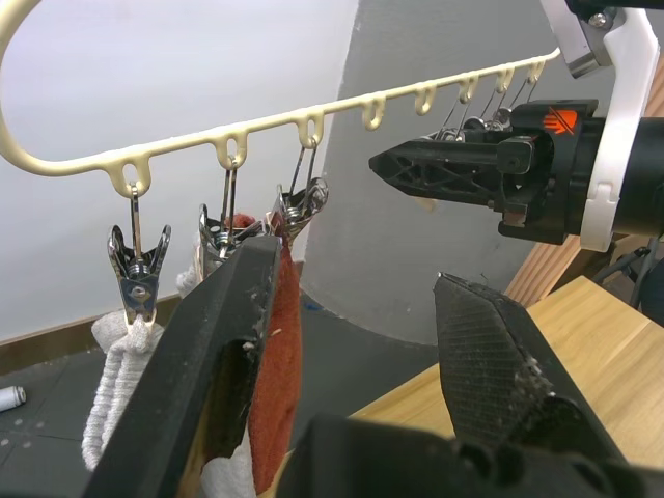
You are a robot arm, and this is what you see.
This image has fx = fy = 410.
Operator: From the camera's point of view, which is nearer: the surface at <628, 202> or the surface at <461, 354>?
Robot: The surface at <461, 354>.
Operator: Looking at this photo, what's the depth of the surface at <625, 329>? Report lengths in cm.
Robot: Its depth is about 45.8 cm.
Operator: Depth estimate for the surface at <163, 396>, please. Report lengths in cm.
Robot: The surface at <163, 396> sits about 6.0 cm away.
Operator: Depth check: which is nearer the camera, the surface at <588, 133> or the surface at <643, 440>?
Robot: the surface at <588, 133>
Operator: Is the surface at <400, 156> more than 9 cm from where the picture was taken? (yes/no)
Robot: Yes
Operator: If I drew a straight line from the surface at <461, 354> to the surface at <628, 202>, how long would it be? Report lengths in cm.
Robot: They're about 10.9 cm apart.
